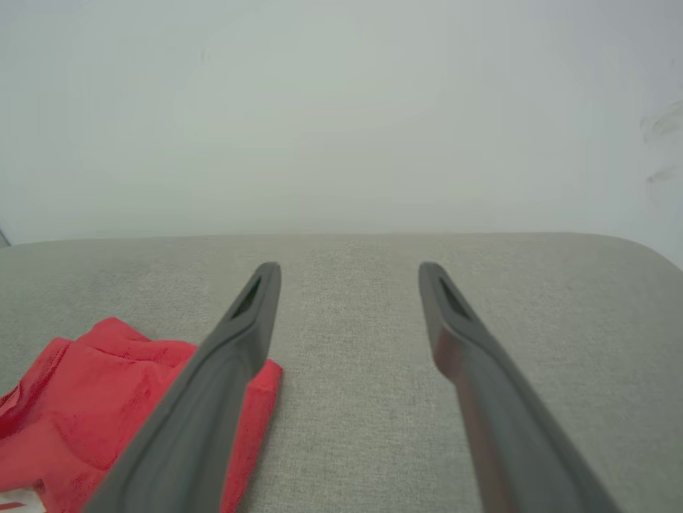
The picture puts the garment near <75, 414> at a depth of 25.3 centimeters.
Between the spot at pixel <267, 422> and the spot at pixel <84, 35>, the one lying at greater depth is the spot at pixel <84, 35>.
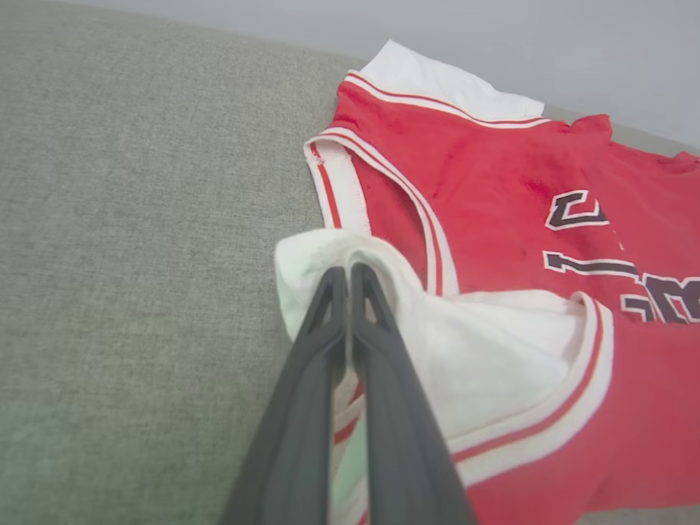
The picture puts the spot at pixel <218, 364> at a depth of 13.7 centimeters.
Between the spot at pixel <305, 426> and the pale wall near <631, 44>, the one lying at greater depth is the pale wall near <631, 44>.
